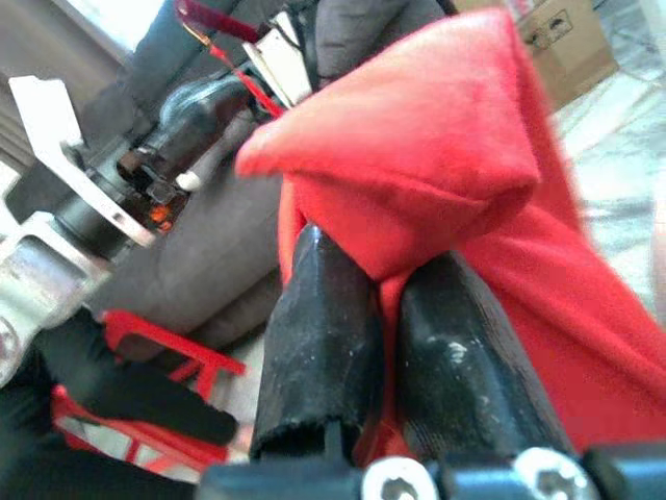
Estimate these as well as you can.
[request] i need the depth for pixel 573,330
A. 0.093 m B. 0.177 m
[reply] A.
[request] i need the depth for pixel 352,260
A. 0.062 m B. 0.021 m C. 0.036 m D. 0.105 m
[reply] A.
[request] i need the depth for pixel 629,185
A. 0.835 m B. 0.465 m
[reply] A.
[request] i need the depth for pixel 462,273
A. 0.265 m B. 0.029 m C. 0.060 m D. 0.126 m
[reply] C.
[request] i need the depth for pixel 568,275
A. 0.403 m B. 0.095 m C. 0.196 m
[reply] B.
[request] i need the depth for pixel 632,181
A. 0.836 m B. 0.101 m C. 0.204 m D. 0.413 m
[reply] A.
